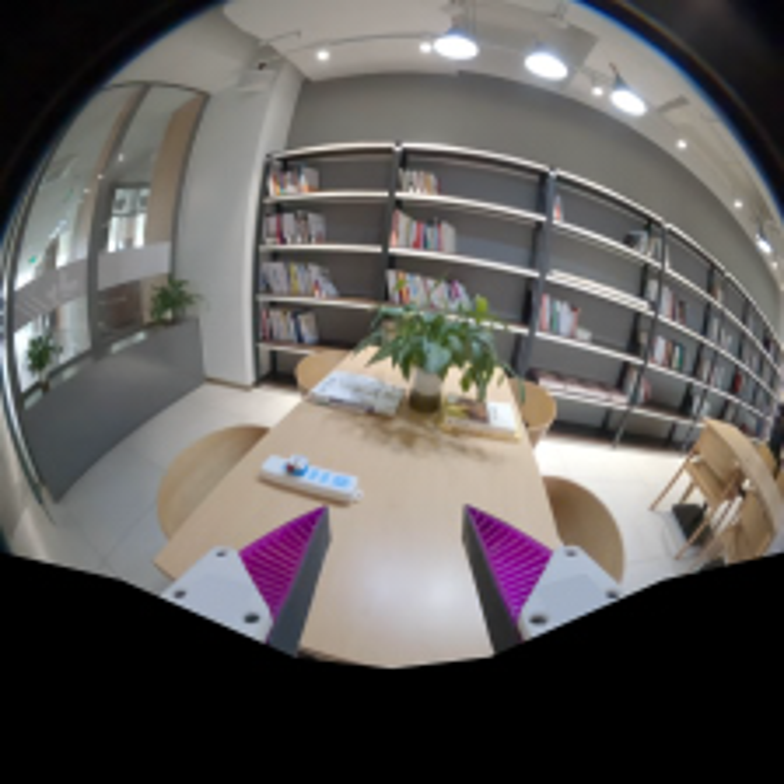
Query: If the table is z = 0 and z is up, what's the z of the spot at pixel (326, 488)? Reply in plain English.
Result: The spot at pixel (326, 488) is 1.3 inches above the table.
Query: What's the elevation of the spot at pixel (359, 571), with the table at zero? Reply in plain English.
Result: Relative to the table, the height of the spot at pixel (359, 571) is 0.0 inches.
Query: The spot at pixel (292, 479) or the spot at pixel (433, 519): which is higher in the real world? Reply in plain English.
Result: The one that's higher is the spot at pixel (292, 479).
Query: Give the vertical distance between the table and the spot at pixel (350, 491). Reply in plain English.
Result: Relative to the table, the height of the spot at pixel (350, 491) is 1.4 inches.
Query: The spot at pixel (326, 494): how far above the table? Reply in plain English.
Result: The spot at pixel (326, 494) is 0.8 inches above the table.
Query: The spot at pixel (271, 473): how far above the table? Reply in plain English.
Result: The spot at pixel (271, 473) is 1.1 inches above the table.
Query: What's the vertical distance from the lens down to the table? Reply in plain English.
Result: The lens's height over the table is 17.1 inches.
